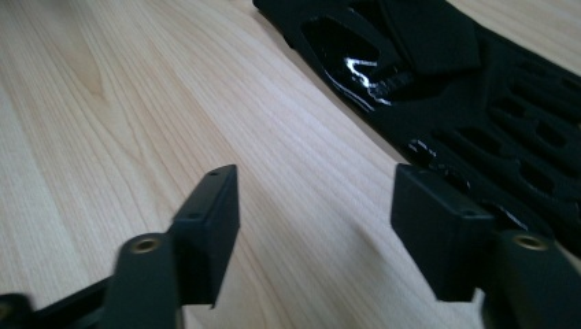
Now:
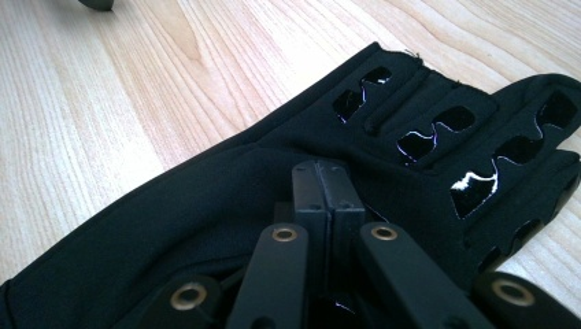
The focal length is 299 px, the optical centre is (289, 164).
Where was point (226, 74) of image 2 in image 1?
[127, 106]
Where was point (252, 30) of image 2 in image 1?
[156, 64]
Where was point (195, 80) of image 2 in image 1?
[95, 113]
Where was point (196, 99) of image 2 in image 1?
[94, 131]
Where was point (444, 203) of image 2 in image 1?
moved
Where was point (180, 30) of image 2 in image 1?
[84, 67]
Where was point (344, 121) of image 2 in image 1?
moved
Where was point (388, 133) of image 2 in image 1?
moved
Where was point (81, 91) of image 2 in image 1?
out of view
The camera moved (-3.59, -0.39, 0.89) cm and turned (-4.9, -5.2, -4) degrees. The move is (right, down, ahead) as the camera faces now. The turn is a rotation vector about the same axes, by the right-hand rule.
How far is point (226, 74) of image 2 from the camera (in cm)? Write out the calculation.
Match in image 1: (127, 106)
Lens distortion: small
Without the rotation = (127, 106) rotated by (4.9, 5.2, 4) degrees = (163, 72)
Disparity in x = 163 - 226 = -63 px
Pixels from centre = 163 - 289 = -126 px
Depth = (focal length * move right - pixels from centre * move ahead) / disparity = (299 * (-3.59) - (-126) * 0.89) / (-63) = (-1073.41 - (-112.14)) / (-63) = -961.27 / (-63) = 15.3 cm
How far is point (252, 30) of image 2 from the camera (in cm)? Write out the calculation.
Match in image 1: (156, 64)
Lens distortion: small
Without the rotation = (156, 64) rotated by (4.9, 5.2, 4) degrees = (192, 31)
Disparity in x = 192 - 252 = -60 px
Pixels from centre = 192 - 289 = -97 px
Depth = (focal length * move right - pixels from centre * move ahead) / disparity = (299 * (-3.59) - (-97) * 0.89) / (-60) = (-1073.41 - (-86.33)) / (-60) = -987.08 / (-60) = 16.5 cm
